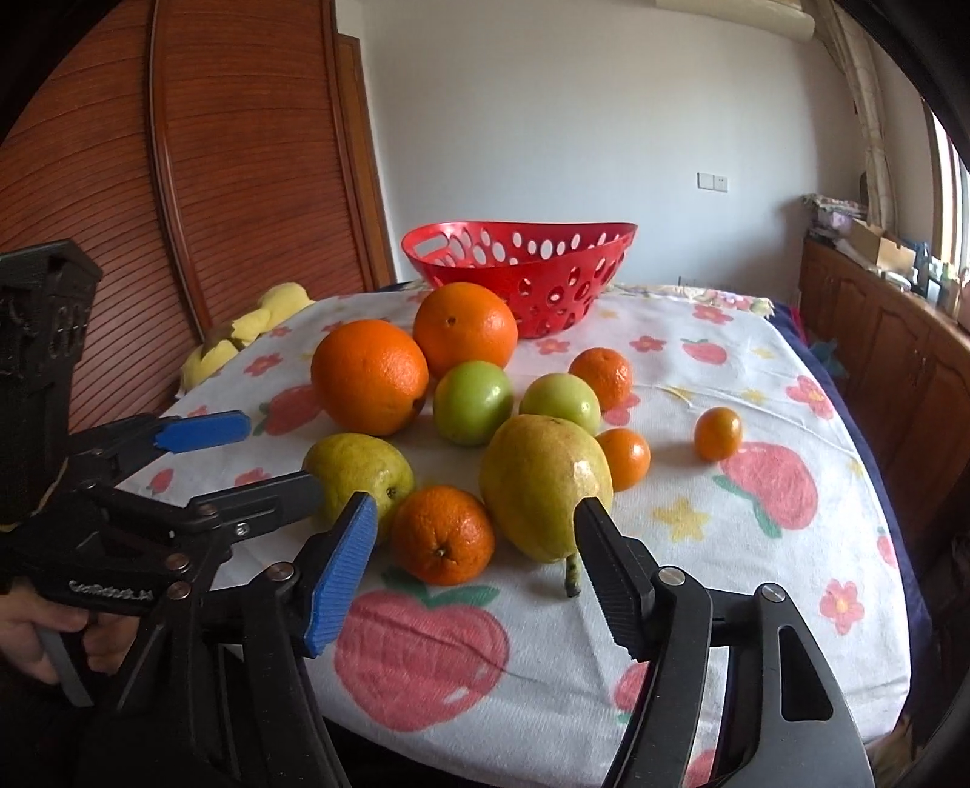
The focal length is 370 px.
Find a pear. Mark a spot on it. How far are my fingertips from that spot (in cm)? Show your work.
Where the fingertips would meet: pixel (477, 503), depth ≈ 12.9 cm
Pear: pixel (540, 464), depth ≈ 14.6 cm
Forward = object depth − fingertip depth = 14.6 − 12.9 = 1.7 cm
Right of the fingertips ≈ 2.5 cm
Down from the fingertips ≈ -1.1 cm
Straight-line distance = √(forward² + right² + down²) = √(1.7² + 2.5² + (-1.1)²) = 3.2 cm
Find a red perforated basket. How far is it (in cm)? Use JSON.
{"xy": [547, 272], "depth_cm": 27.7}
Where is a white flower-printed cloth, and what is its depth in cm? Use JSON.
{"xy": [496, 679], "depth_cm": 12.0}
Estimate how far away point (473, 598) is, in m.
0.154
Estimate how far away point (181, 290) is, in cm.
68.8
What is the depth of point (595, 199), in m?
1.736
